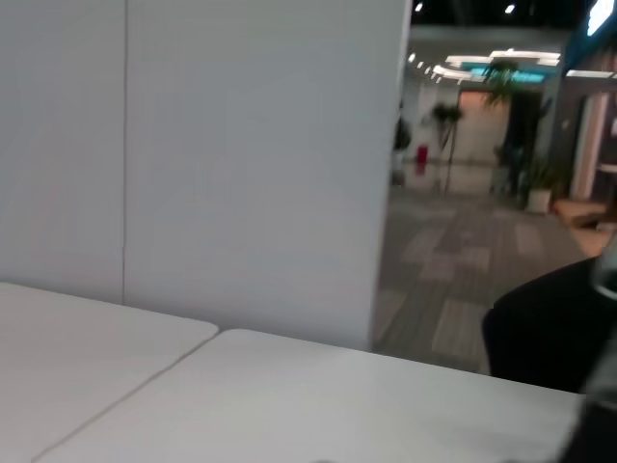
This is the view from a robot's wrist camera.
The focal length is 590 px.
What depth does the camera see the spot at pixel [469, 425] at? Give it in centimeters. I'd estimate 61.5 centimeters.
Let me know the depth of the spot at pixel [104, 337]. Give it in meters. 0.781 meters from the camera.
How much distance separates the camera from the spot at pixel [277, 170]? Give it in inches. Close to 31.8 inches.
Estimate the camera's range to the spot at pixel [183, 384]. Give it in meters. Its depth is about 0.662 meters.
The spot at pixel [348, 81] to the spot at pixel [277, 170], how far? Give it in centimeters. Just about 15.2 centimeters.
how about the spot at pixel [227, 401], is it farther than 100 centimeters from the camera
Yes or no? no
